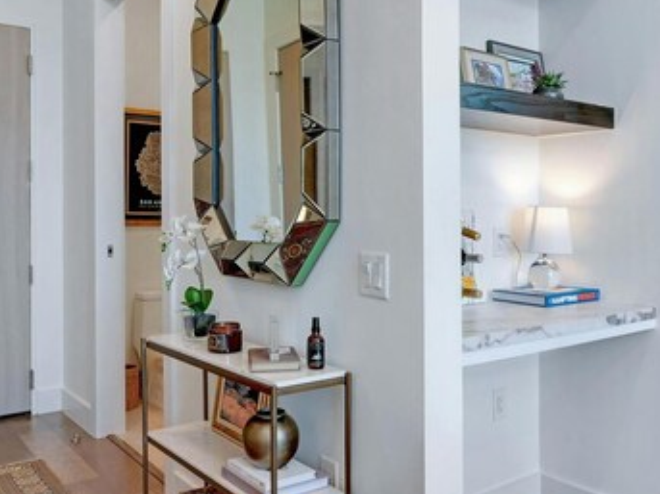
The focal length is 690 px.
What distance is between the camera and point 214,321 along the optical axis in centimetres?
244

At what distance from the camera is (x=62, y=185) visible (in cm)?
425

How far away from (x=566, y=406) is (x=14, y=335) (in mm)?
3128

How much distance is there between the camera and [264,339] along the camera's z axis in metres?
2.34

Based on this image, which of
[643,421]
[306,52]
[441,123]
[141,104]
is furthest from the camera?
[141,104]

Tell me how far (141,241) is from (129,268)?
19 centimetres

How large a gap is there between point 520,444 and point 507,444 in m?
0.08

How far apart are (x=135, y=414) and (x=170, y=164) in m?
1.85

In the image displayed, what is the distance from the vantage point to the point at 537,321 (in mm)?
2028

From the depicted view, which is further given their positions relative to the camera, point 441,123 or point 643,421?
point 643,421

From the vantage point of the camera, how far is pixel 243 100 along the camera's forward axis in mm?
2394

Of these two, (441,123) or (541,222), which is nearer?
(441,123)

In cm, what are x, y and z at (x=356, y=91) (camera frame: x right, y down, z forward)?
(8, -43, 188)

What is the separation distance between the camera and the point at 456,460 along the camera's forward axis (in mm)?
1749

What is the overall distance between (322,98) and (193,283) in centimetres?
122

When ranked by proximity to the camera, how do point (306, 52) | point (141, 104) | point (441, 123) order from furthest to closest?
point (141, 104)
point (306, 52)
point (441, 123)

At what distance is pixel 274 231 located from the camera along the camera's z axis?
217 centimetres

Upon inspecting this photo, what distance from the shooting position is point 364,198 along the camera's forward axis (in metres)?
1.87

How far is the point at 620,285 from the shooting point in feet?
7.95

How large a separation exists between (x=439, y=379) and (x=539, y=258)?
41.6 inches

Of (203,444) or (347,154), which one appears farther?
(203,444)

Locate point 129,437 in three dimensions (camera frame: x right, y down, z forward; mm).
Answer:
(-1043, 995, 3697)

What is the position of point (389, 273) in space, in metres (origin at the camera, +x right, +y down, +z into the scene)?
(0.15, 0.07, 1.77)
